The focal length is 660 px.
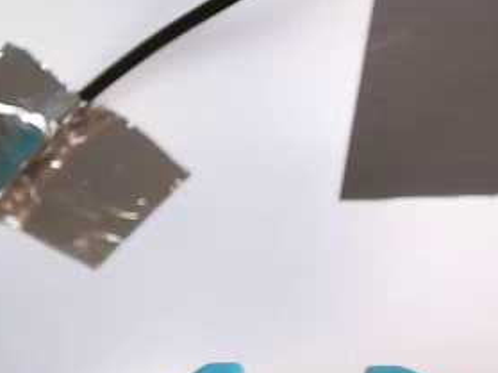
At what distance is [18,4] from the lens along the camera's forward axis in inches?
4.84

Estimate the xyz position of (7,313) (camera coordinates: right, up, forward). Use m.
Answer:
(-0.056, -0.030, 0.155)

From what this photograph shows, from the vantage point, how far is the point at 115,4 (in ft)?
0.411

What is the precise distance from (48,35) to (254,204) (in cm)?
5.5

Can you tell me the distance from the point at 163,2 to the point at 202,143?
2.9 cm

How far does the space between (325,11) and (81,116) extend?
0.168 ft

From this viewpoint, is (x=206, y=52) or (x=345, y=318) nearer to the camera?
(x=206, y=52)

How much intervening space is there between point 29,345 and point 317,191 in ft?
0.259

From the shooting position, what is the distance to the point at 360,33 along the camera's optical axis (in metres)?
0.135

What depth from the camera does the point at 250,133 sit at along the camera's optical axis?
5.57 inches

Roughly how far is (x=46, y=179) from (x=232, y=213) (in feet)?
0.132

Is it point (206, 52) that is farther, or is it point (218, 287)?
point (218, 287)

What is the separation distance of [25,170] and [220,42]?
0.153 feet

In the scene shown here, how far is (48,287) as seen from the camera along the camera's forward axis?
153 millimetres

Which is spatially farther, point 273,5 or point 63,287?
point 63,287

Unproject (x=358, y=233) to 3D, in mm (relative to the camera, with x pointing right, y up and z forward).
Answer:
(26, -11, 160)

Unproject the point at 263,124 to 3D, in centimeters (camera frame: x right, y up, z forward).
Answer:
(0.3, 1.3, 14.1)

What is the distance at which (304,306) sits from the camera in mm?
169

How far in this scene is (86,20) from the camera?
12.6 cm

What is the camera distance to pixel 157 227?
0.149 meters

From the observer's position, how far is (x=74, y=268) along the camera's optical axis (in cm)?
15.1
